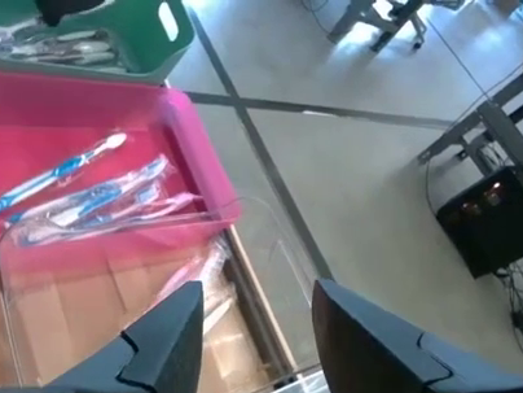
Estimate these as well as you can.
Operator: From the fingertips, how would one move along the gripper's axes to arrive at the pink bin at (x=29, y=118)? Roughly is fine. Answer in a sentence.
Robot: Shift 22 centimeters to the left, 1 centimeter up and 36 centimeters forward.
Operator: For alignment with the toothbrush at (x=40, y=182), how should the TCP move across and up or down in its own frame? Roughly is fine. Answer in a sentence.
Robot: The in-plane displacement from the gripper axis to the toothbrush at (x=40, y=182) amounts to 20 centimeters to the left and 5 centimeters down.
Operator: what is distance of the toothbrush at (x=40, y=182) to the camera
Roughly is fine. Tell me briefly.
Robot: Roughly 42 centimeters from the viewpoint.
